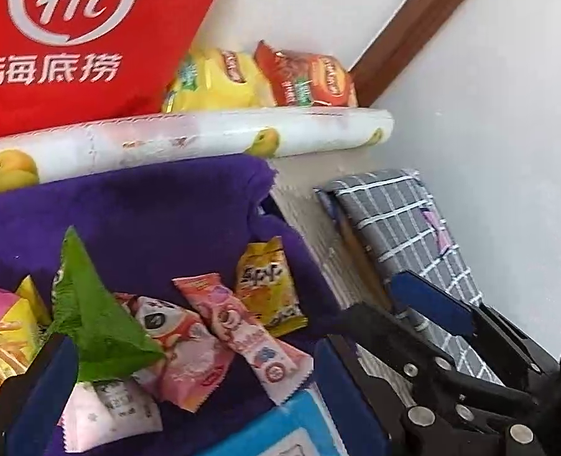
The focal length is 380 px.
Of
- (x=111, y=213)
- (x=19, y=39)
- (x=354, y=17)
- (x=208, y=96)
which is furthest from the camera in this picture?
(x=354, y=17)

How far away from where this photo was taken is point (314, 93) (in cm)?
53.3

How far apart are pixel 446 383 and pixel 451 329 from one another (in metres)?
0.083

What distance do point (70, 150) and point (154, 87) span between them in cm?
10.4

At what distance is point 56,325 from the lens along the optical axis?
0.541 feet

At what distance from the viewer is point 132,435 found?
0.636 ft

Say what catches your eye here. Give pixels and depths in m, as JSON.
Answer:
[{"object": "green triangular packet", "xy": [94, 323], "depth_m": 0.173}, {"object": "yellow packet", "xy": [268, 286], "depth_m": 0.283}, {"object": "purple cloth", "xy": [141, 205], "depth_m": 0.301}]

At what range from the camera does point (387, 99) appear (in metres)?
0.713

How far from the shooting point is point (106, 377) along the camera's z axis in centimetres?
17.3

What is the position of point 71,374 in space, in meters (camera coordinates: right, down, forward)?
(-0.061, 0.045, 0.097)

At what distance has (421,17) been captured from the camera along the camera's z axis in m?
0.581

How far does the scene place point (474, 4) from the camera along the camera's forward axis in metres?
0.531

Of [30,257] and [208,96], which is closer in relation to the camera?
[30,257]

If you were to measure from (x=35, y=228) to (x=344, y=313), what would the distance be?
0.220m

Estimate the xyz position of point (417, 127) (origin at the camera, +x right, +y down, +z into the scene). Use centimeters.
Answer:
(27.0, -18.9, 69.0)

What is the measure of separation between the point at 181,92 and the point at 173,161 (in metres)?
0.092

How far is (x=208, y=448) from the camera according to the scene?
19.1 cm

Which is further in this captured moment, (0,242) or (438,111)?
(438,111)
